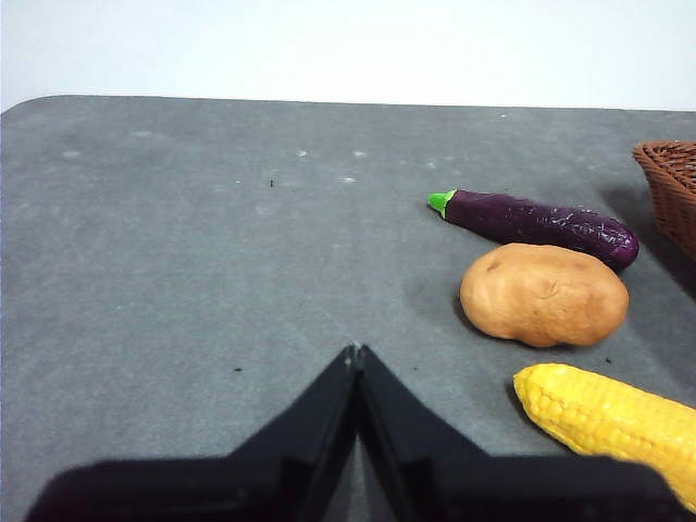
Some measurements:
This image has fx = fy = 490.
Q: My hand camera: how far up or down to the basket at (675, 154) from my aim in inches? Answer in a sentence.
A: That's 0.2 inches up, gripper frame.
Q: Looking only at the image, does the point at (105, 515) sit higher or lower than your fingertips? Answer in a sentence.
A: The point at (105, 515) is lower in the image.
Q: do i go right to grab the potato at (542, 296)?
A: Yes
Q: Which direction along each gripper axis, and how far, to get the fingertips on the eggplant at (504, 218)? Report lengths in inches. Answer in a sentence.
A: In the gripper's own frame, the offset from the fingertips to the eggplant at (504, 218) is 4.6 inches to the right, 1.3 inches down and 10.5 inches forward.
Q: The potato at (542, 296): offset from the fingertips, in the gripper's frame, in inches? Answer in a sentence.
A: Using the gripper's own axes, the move from the fingertips to the potato at (542, 296) is 4.1 inches to the right, 1.7 inches down and 5.5 inches forward.
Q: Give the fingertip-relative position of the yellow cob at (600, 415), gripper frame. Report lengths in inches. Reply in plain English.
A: 4.3 inches to the right, 2.8 inches down and 2.8 inches forward from the fingertips.
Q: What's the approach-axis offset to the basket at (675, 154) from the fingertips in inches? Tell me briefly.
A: The basket at (675, 154): 13.3 inches.
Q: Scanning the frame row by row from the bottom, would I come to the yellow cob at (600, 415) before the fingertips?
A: Yes.
